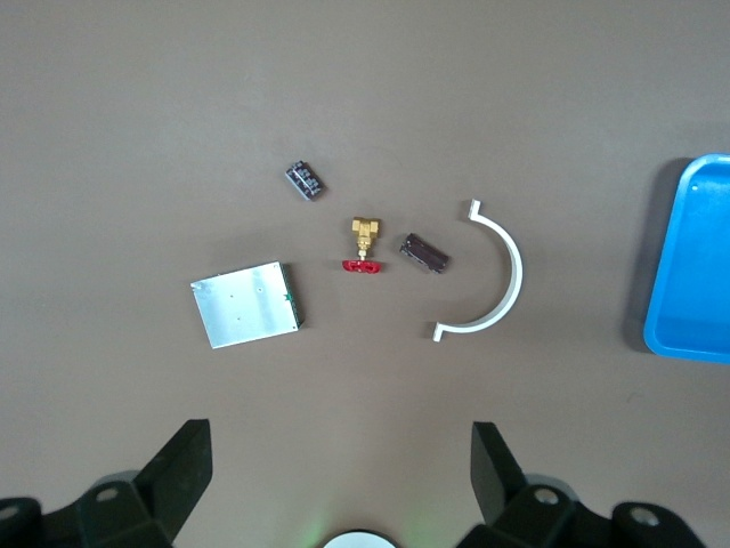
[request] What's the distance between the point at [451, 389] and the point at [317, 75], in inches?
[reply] 18.6 in
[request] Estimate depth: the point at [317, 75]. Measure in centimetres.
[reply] 57.5 cm
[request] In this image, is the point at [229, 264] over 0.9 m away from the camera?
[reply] No
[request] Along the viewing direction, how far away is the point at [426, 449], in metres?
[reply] 0.670 m
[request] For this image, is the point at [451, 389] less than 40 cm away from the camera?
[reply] No
